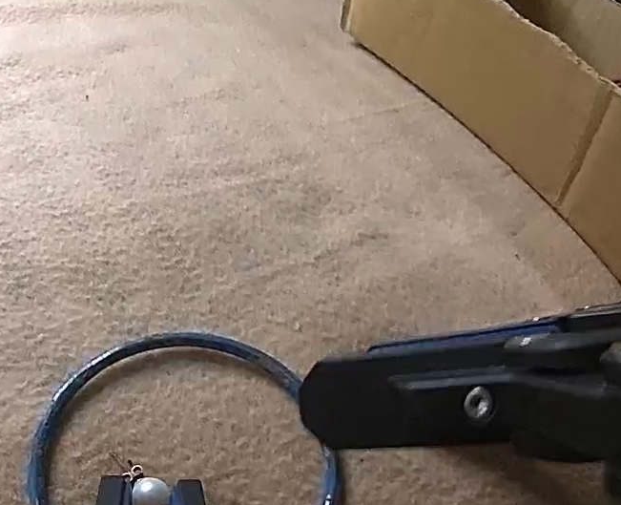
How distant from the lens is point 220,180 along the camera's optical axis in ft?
0.634

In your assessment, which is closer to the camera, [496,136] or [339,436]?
[339,436]

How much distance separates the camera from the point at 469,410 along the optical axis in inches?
3.83

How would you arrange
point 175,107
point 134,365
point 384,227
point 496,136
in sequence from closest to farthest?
1. point 134,365
2. point 384,227
3. point 175,107
4. point 496,136

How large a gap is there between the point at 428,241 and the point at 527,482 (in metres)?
0.085

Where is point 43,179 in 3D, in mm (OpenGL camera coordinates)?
(-85, 26, -177)

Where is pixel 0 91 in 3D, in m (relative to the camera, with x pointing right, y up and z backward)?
(-0.120, 0.070, -0.209)

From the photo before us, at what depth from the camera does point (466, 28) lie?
0.233 m

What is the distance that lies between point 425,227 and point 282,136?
0.063 metres

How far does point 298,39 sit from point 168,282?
0.589 ft

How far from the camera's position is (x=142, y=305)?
0.493 feet

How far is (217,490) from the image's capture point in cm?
12.0

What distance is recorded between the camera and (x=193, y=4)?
0.298 m

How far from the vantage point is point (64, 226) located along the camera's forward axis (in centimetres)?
16.4

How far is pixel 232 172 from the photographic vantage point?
0.198 m

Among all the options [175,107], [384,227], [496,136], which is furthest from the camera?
[496,136]

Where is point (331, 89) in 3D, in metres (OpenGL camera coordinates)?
(0.012, 0.072, -0.257)

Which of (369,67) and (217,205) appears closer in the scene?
(217,205)

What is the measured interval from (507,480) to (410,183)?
0.375 feet

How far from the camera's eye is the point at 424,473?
13.6 cm

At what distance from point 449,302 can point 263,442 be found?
0.078 metres

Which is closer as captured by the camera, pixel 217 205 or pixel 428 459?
pixel 428 459
